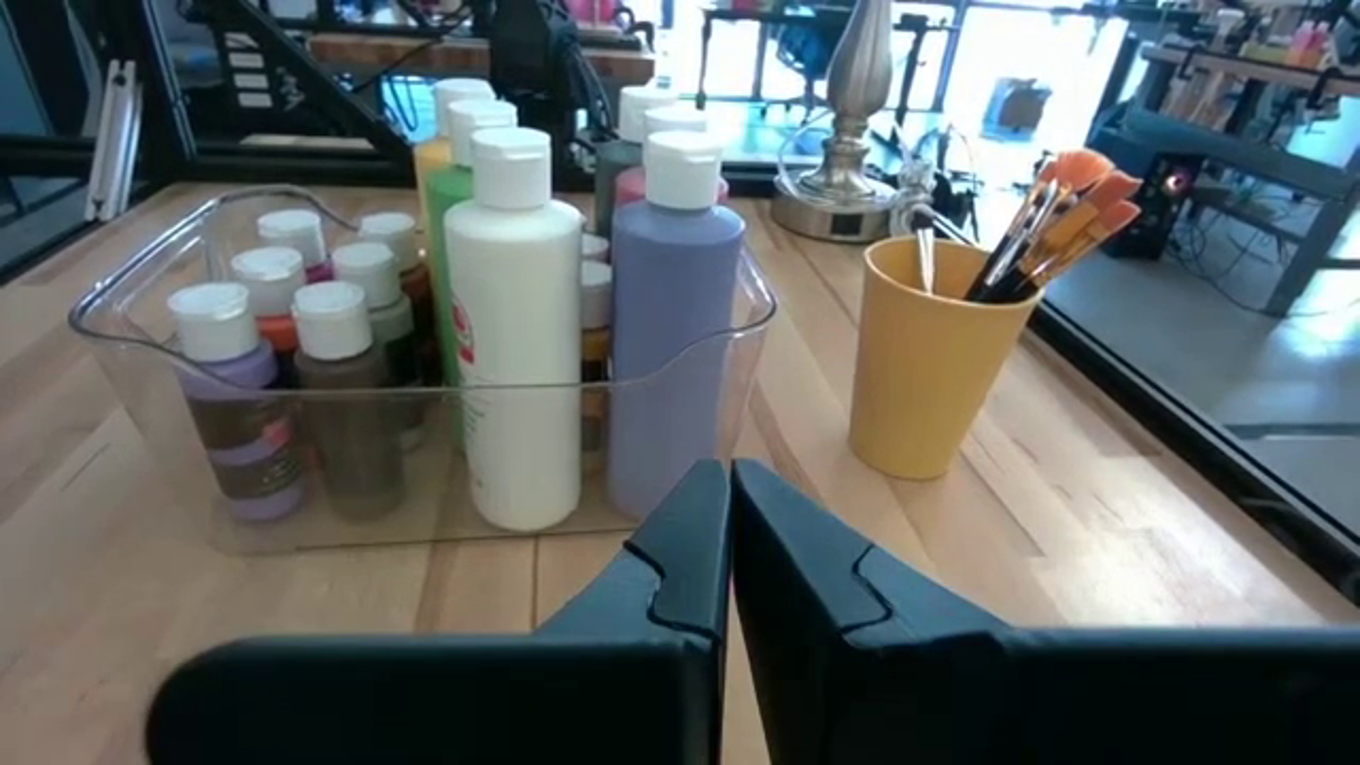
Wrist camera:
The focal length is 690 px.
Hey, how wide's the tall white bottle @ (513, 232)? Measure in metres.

0.045 m or so.

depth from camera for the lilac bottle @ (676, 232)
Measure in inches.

9.5 in or so.

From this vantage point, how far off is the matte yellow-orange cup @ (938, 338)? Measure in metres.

Approximately 0.301 m.

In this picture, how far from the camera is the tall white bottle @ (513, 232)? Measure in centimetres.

About 22.9 cm from the camera.

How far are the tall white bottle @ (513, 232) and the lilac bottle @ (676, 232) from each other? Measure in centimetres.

It comes to 5.6 cm.

